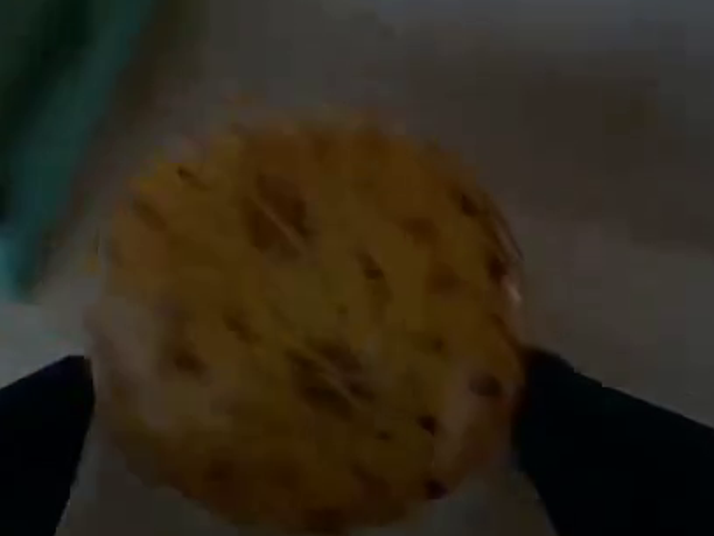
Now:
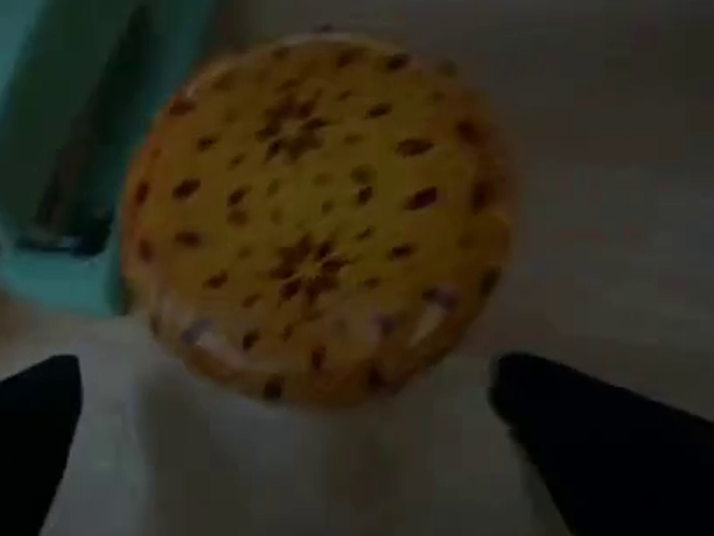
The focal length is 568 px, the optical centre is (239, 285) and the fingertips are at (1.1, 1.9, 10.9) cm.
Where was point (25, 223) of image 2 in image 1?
out of view
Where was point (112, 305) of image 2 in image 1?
[13, 284]
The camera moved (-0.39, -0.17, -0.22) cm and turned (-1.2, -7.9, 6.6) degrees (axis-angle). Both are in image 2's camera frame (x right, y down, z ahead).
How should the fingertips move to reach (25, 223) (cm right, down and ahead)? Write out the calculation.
Match in image 1: out of view, so can't triangulate
Depth by eye ≈ 10.2 cm
Right of the camera = (x - centre x) * depth / focal length = (25 - 239) * 10.2 / 568 = -3.8 cm
Down from the camera = (y - centre y) * depth / focal length = (223 - 285) * 10.2 / 568 = -1.1 cm
Offset = (right, down, depth) - fingertips = (-3.8, -1.1, 10.2) - (1.1, 1.9, 10.9) = (-4.9, -3.0, -0.7) cm
Is that point where the fingertips would close? no
